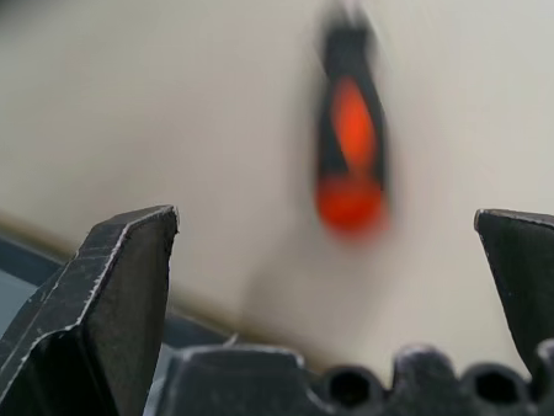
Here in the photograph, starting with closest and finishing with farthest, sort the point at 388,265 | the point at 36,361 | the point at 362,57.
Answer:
the point at 36,361 < the point at 388,265 < the point at 362,57

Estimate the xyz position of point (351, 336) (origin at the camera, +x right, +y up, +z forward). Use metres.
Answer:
(0.020, -0.034, 0.128)

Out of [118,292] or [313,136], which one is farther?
[313,136]

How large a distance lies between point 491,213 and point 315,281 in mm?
54

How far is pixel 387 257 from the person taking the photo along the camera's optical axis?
13.8 cm

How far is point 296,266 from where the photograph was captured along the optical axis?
137 mm

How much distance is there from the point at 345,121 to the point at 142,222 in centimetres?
9.2

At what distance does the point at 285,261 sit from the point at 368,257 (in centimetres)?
2.4

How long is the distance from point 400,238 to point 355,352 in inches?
1.44

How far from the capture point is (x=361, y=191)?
14.5cm

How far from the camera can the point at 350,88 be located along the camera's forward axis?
0.551 ft

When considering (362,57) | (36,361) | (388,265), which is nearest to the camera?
(36,361)

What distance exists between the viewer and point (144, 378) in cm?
7.7

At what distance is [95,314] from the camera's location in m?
0.06

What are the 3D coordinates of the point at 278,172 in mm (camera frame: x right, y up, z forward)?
(1, 11, 153)

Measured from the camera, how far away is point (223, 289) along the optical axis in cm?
13.4

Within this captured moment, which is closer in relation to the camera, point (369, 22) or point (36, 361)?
point (36, 361)

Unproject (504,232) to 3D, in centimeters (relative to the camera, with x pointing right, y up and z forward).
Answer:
(4.4, -0.5, 9.1)

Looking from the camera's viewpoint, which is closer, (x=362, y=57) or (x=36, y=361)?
(x=36, y=361)

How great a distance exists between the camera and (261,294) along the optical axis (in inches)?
5.27

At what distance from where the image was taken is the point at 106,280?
6.7cm

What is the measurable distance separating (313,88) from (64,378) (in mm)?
134

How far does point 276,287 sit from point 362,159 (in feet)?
0.16
